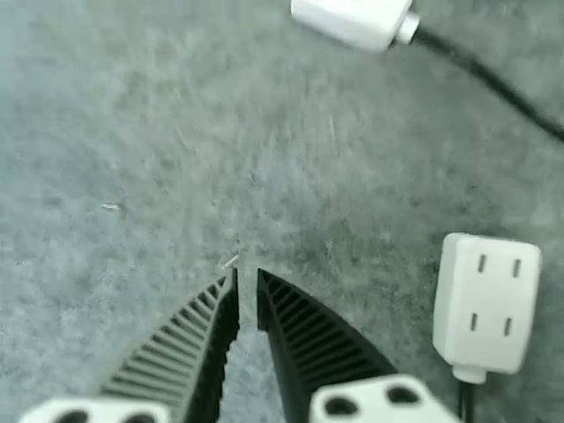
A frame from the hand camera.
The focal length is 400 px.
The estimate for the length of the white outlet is fifty-one millimetres.
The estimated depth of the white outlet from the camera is one hundred thirty-two millimetres.
